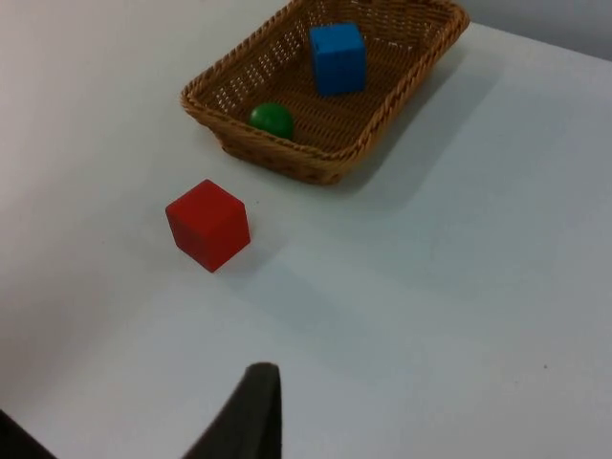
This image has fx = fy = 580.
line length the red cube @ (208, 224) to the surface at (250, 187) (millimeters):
104
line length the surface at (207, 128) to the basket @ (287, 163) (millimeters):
133
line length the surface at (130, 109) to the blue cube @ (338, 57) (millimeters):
237
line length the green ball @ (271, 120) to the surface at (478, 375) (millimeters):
290
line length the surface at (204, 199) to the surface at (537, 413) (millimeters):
299
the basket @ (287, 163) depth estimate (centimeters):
53.6
